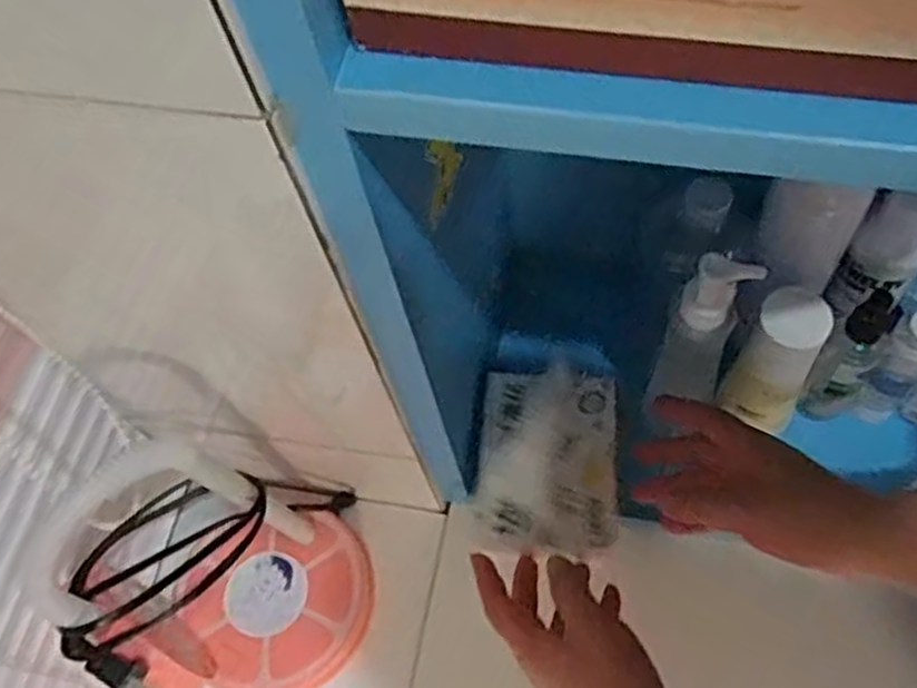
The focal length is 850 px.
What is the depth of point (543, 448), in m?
0.531
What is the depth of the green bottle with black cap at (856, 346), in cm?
56.9
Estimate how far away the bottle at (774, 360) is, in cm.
55.0
